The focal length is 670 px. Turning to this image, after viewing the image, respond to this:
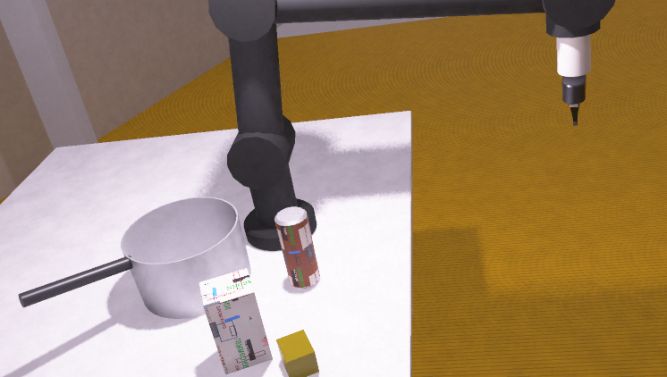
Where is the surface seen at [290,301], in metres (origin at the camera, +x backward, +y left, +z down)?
(-1.107, 0.071, 0.186)

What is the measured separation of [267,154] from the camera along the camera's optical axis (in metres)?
1.146

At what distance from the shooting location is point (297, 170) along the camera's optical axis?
59.07 inches

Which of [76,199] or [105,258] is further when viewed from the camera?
[76,199]

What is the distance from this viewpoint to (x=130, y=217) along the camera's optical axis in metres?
1.436

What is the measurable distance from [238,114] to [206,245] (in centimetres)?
27.4

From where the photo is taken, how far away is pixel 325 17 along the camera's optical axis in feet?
3.420

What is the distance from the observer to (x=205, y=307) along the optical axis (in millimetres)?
922

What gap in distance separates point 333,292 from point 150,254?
1.160 feet

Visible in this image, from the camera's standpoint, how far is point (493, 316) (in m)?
2.289

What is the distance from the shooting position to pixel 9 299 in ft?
4.075

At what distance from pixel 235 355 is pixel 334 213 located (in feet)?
1.374

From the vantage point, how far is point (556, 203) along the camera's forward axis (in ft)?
9.219

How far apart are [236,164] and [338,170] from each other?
1.166ft

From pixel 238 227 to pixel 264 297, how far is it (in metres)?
0.126

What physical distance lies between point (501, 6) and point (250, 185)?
509 millimetres

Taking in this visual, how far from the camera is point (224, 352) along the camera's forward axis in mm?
965

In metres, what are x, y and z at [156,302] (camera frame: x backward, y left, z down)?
(-1.109, 0.291, 0.187)

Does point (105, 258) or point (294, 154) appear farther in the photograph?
point (294, 154)

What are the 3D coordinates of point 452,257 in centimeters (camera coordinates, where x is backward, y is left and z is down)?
(-260.5, -46.2, 26.8)
